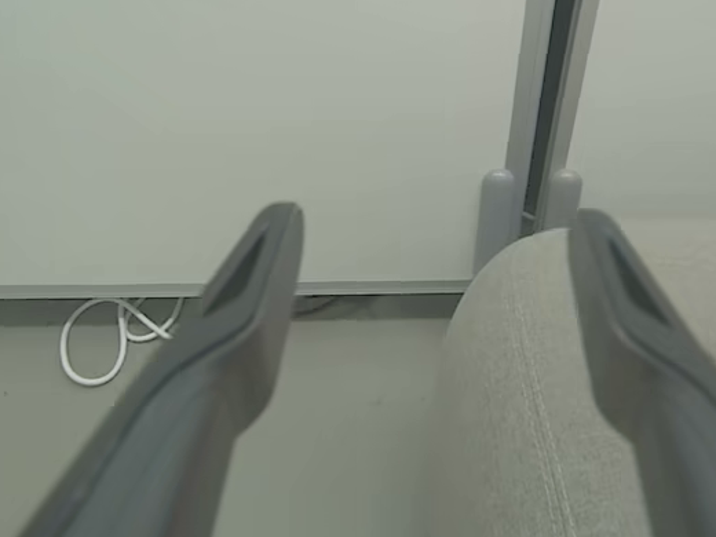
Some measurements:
Q: the depth at the spot at pixel <504, 76>?
A: 0.688 m
Q: the depth at the spot at pixel <698, 138>?
A: 0.724 m
Q: the depth at the spot at pixel <419, 146>?
A: 0.740 m
Q: the depth at the spot at pixel <406, 530>?
A: 0.676 m
